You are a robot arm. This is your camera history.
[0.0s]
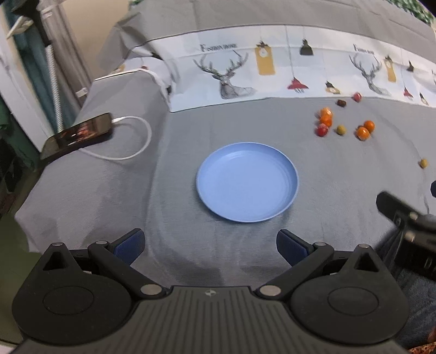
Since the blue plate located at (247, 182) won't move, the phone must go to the right in the image to meet it.
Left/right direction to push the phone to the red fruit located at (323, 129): right.
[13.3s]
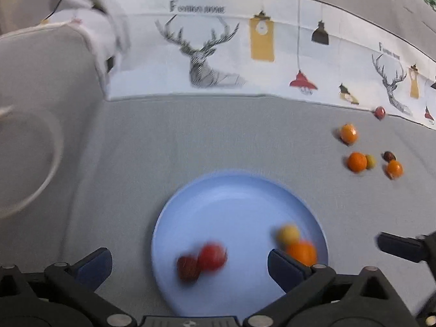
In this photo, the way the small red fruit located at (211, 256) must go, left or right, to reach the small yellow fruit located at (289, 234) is right.
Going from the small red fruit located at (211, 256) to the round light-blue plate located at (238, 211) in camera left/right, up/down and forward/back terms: 3.7 cm to the right, 4.0 cm up and 5.5 cm forward.
